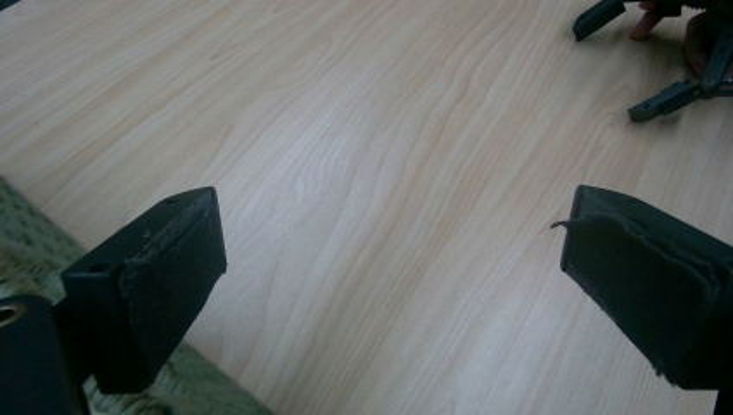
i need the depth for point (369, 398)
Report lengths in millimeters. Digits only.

207

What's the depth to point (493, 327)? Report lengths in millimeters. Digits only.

227

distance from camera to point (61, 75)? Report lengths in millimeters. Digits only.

299

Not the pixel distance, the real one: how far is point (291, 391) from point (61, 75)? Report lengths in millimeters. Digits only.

305

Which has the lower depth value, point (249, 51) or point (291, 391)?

point (291, 391)

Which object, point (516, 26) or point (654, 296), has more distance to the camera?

point (516, 26)

